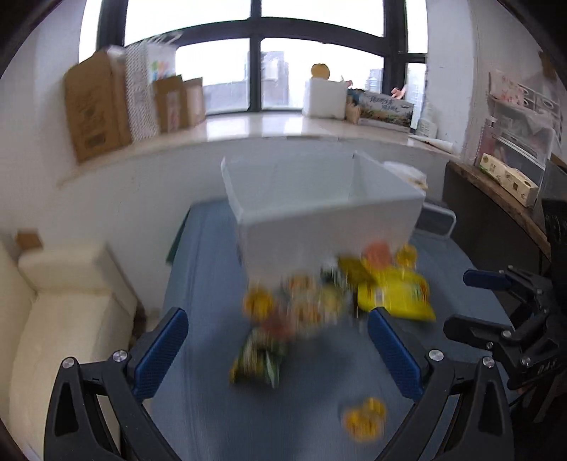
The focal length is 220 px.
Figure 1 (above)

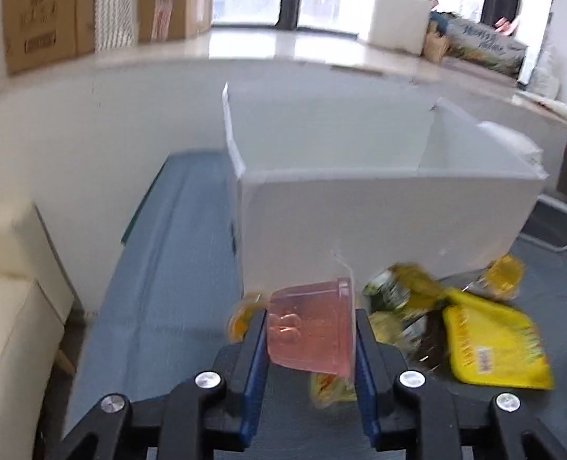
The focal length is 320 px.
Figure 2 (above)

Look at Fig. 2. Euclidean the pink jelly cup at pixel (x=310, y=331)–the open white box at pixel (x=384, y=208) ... 129 mm
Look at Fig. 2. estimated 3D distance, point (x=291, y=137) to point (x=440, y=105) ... 209 mm
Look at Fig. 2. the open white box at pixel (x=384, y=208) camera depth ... 208 mm
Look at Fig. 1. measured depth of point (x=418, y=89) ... 673 mm
